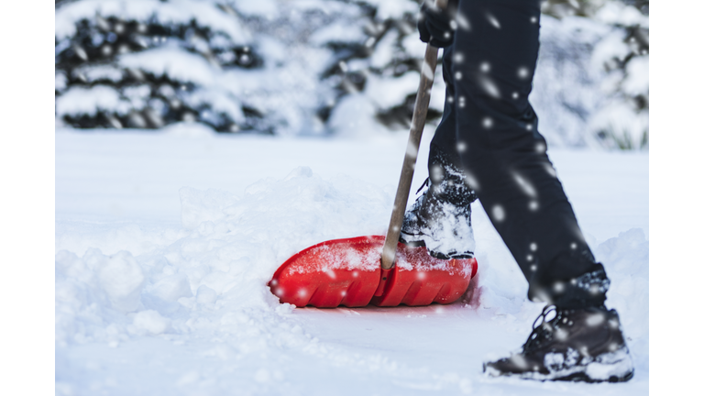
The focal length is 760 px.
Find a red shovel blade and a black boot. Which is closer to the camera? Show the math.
Red shovel blade: pixel (368, 278), depth ~ 191.7 cm
Black boot: pixel (570, 349), depth ~ 149.4 cm
Compare the depths: 149.4 < 191.7
Answer: black boot
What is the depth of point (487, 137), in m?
1.514
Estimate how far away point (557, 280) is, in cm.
148.2
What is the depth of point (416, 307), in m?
2.039
